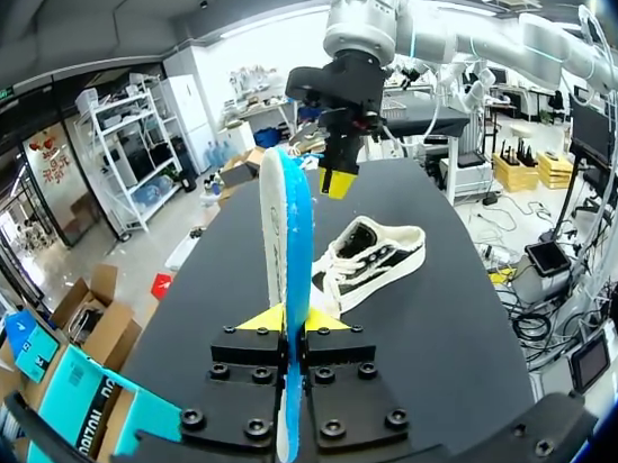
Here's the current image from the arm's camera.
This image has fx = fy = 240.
The camera depth at the surface at (x=302, y=154) is one hundred forty-four centimetres.
The photo places the shoe seen at (x=374, y=257) at a depth of thirty-six centimetres.
The estimated distance from the shoe seen at (x=374, y=257) to the surface at (x=302, y=154) is one hundred twenty-one centimetres.
Measured from the camera, the surface at (x=99, y=200) is two hundred nineteen centimetres away.
The surface at (x=173, y=207) lies at a distance from the surface at (x=160, y=74) of about two hundred ninety-six centimetres.
Between the surface at (x=383, y=179) and the surface at (x=173, y=207), the nearer to the camera turns out to be the surface at (x=383, y=179).
